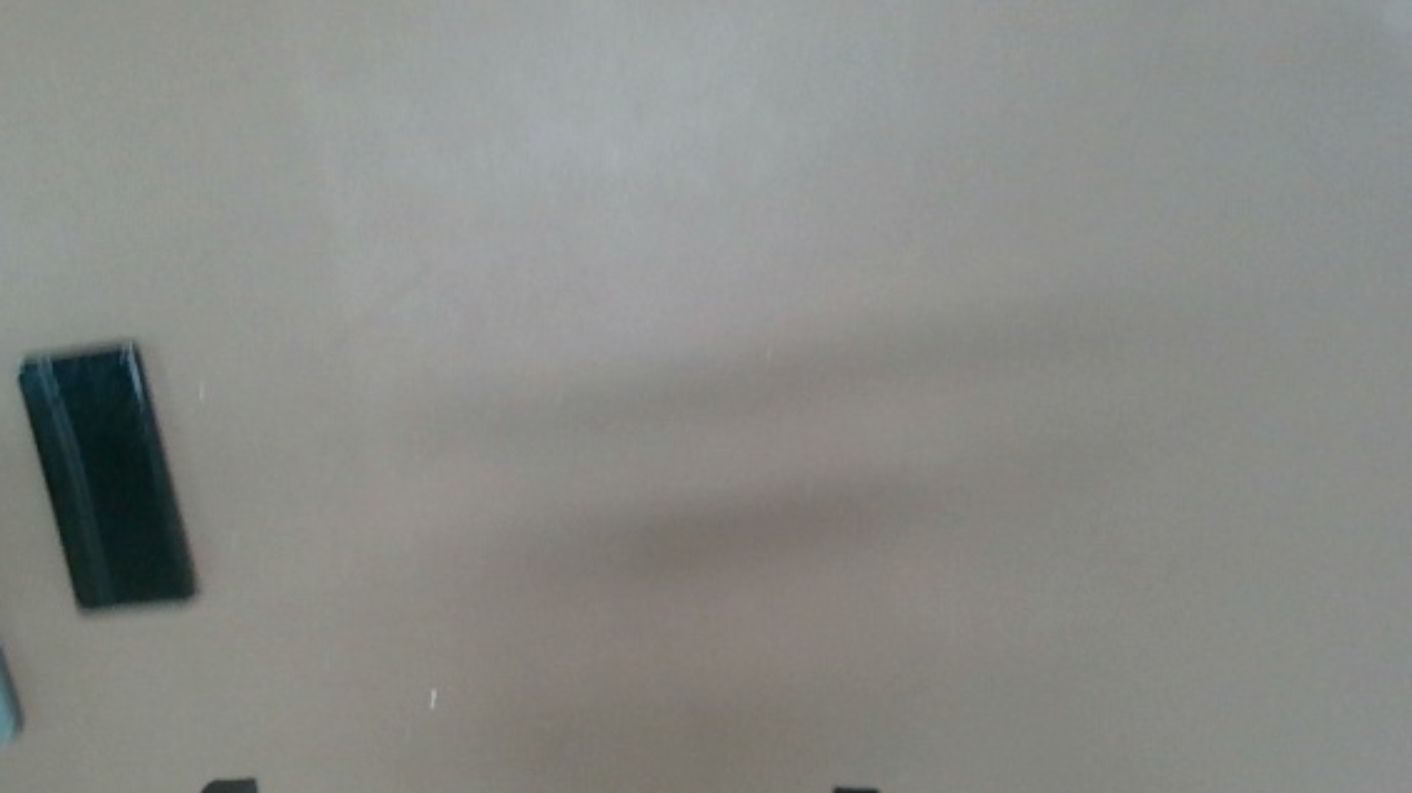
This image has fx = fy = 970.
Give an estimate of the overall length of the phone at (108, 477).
156 millimeters
